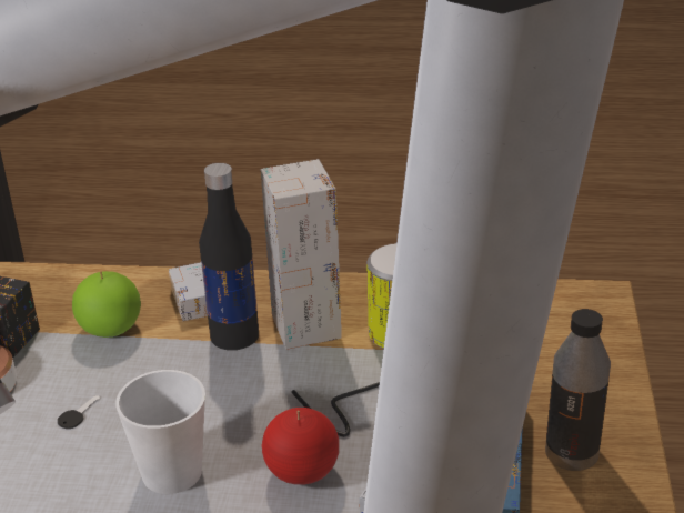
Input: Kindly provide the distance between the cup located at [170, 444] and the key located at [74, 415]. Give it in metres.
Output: Approximately 0.20 m.
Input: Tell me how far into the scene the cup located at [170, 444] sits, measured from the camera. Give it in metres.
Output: Approximately 1.13 m.
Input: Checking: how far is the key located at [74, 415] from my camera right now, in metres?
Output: Approximately 1.28 m.
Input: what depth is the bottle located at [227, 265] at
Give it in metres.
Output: Approximately 1.30 m.
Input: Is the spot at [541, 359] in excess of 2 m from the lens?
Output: Nope.
